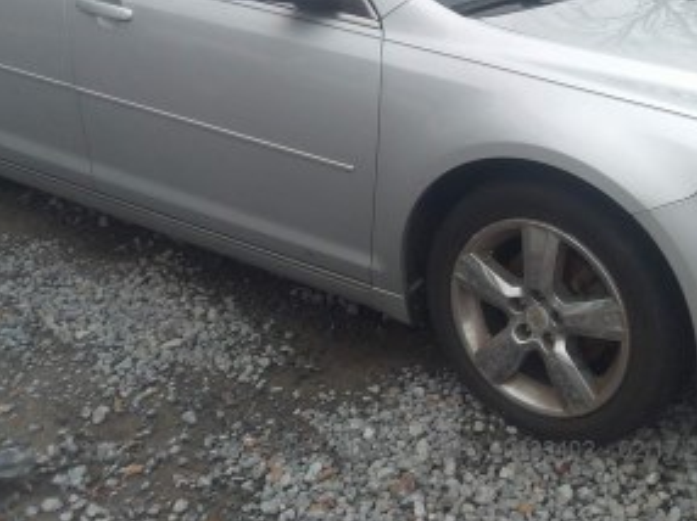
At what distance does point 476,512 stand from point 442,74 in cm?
105

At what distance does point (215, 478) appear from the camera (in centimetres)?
296

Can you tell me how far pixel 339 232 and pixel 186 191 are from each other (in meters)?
0.59

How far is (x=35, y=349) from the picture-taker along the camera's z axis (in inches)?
141

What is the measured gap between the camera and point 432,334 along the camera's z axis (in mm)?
3516

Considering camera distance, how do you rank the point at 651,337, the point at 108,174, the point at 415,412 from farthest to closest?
the point at 108,174, the point at 415,412, the point at 651,337

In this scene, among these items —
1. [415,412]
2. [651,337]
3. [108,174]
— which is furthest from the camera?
[108,174]

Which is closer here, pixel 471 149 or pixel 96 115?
pixel 471 149

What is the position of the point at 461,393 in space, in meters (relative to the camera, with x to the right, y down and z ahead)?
(0.31, 0.36, 3.22)

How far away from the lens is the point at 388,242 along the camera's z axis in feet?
10.2

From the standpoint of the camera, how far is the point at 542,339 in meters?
2.90

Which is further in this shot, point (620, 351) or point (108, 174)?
point (108, 174)

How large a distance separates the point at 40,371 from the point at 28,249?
0.86 meters

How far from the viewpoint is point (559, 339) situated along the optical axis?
287 cm

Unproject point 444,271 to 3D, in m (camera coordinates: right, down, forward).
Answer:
(0.25, 0.03, 3.02)

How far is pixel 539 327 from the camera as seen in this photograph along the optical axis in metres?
2.89

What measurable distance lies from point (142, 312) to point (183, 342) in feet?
0.81

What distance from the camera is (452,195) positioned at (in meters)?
2.99

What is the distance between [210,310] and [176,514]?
98 cm

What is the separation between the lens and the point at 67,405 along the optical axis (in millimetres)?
3295

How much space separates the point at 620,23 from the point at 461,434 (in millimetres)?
1131

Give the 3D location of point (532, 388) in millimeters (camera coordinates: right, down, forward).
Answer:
(470, 323, 2994)
